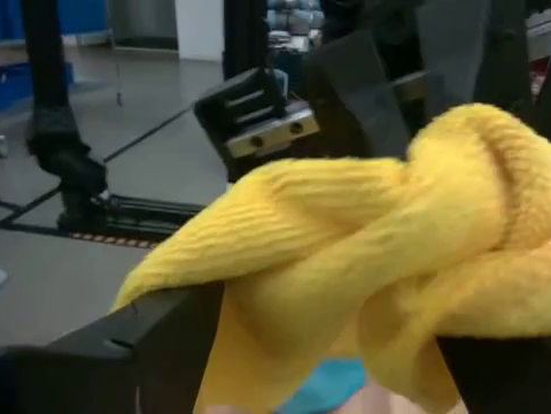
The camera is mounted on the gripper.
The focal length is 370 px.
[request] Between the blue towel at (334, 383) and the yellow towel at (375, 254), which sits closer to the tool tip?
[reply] the yellow towel
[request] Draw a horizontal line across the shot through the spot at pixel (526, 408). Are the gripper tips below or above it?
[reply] above
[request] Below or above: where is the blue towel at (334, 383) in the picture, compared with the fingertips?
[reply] below
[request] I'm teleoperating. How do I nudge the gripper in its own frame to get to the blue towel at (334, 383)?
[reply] right: 1.0 inches, then down: 7.9 inches, then forward: 6.0 inches
